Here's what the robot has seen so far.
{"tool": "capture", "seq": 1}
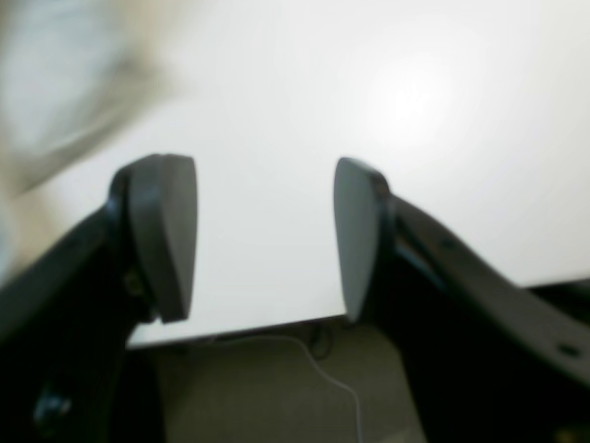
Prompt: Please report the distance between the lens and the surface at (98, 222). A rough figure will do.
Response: 83 millimetres

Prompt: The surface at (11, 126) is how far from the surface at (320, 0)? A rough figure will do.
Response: 177 millimetres

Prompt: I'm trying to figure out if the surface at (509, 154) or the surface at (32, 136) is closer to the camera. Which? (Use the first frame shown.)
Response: the surface at (32, 136)

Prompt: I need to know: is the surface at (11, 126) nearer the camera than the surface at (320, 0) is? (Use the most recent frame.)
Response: yes

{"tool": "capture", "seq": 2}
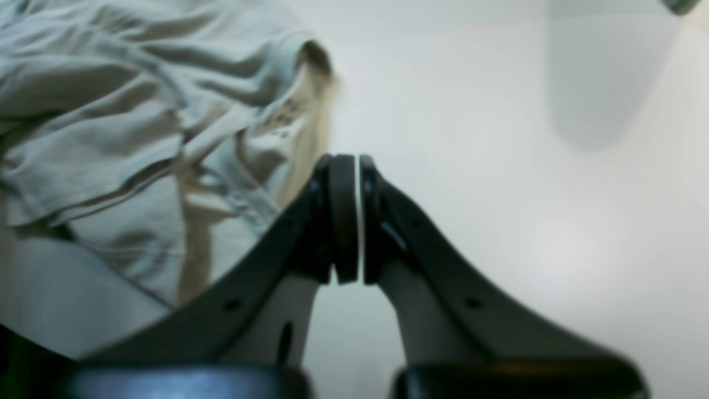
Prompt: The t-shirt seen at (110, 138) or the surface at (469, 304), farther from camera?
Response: the t-shirt seen at (110, 138)

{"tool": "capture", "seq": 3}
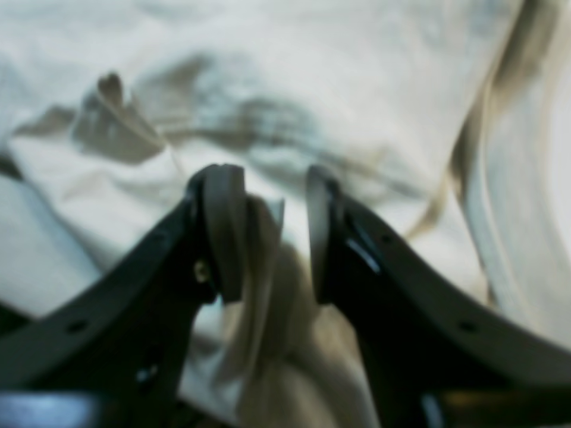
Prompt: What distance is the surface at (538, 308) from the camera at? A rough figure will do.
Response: 117 millimetres

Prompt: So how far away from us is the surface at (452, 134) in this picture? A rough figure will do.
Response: 135 millimetres

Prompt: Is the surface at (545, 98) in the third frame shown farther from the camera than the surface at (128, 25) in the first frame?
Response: no

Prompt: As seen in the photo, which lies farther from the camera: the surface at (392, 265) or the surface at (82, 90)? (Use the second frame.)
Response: the surface at (82, 90)

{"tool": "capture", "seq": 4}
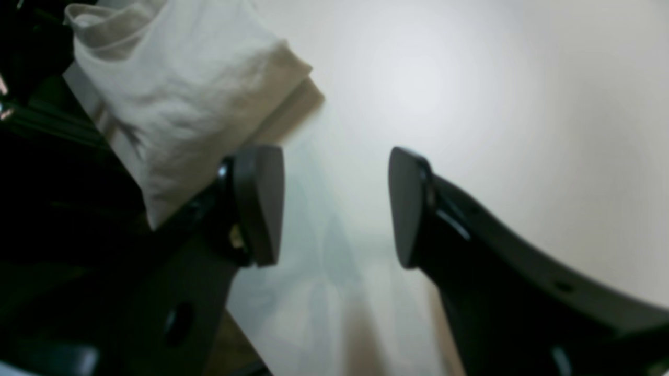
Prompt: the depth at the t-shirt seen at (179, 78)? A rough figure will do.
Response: 238 millimetres

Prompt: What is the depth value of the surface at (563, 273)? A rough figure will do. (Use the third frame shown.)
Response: 122 millimetres

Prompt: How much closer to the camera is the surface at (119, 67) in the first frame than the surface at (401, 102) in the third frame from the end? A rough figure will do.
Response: 86 millimetres

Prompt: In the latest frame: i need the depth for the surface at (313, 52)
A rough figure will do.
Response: 240 millimetres

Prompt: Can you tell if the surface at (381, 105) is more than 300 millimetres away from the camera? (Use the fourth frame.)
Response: no

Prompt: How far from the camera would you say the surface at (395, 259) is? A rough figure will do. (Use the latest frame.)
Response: 174 millimetres

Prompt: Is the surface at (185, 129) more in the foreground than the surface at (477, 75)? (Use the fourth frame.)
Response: no

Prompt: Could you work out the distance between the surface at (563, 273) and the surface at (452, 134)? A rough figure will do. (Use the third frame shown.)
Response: 65 millimetres

